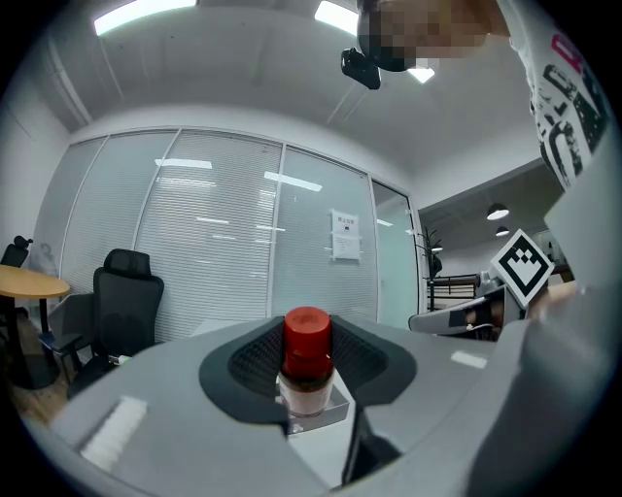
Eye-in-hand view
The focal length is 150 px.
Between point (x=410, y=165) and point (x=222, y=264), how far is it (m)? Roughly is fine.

3.29 meters

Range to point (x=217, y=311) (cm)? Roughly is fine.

86 centimeters

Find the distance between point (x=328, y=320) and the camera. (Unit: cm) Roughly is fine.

9 centimeters

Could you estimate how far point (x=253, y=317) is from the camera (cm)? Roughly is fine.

94 centimeters

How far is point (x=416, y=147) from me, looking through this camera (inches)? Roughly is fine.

82 inches

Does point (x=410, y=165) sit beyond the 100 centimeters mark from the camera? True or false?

true

